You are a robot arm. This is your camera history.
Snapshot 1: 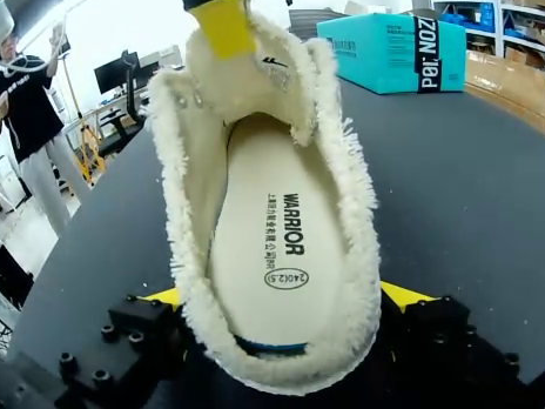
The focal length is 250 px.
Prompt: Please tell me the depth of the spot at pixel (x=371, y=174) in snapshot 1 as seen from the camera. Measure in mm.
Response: Roughly 188 mm

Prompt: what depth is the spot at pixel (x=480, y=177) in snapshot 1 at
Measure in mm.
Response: Roughly 157 mm

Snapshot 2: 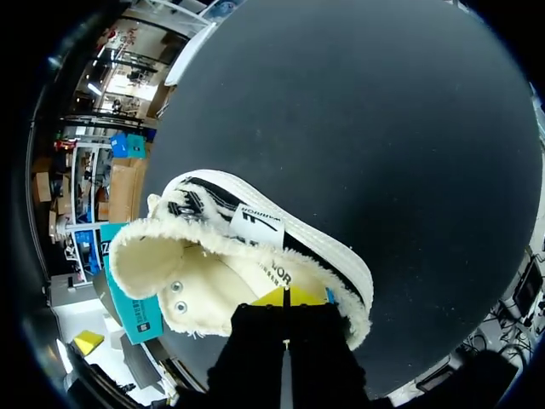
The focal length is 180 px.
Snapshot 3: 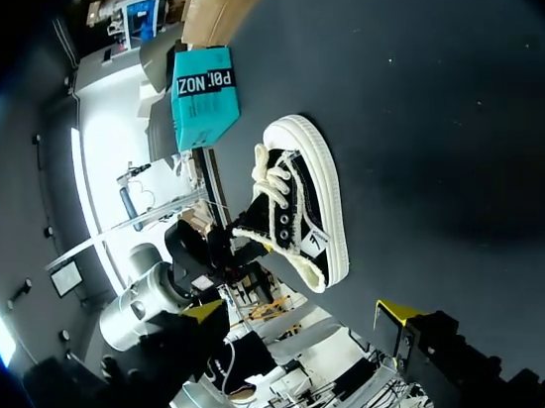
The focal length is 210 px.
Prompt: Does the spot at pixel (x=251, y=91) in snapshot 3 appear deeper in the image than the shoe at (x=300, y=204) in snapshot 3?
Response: Yes

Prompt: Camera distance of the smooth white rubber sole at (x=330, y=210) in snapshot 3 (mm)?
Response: Roughly 263 mm

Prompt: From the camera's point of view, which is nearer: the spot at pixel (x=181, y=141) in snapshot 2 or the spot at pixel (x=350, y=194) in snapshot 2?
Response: The spot at pixel (x=350, y=194) in snapshot 2

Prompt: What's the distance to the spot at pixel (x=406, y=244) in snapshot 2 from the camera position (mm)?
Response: Roughly 110 mm

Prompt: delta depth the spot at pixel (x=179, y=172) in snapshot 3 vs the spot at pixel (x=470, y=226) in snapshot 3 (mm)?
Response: Roughly 2764 mm

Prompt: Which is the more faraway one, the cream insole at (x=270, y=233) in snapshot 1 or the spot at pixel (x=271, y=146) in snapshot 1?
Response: The spot at pixel (x=271, y=146) in snapshot 1

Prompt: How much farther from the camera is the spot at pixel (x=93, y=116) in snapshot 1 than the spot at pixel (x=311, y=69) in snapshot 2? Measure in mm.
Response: 2016 mm

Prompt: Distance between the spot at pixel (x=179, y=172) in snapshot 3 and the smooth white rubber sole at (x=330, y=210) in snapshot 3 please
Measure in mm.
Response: Roughly 3048 mm

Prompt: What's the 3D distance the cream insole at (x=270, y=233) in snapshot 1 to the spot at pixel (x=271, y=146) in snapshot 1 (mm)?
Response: Roughly 63 mm

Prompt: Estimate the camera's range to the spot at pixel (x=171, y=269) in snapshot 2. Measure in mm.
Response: Roughly 112 mm

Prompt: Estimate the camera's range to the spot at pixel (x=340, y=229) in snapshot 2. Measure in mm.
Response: Roughly 137 mm

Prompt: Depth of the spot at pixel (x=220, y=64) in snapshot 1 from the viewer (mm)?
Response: Roughly 116 mm

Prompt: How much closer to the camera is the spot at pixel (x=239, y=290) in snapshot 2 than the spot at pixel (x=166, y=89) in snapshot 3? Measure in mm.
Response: 2012 mm

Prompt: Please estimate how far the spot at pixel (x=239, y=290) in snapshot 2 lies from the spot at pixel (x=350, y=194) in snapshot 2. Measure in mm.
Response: Roughly 112 mm

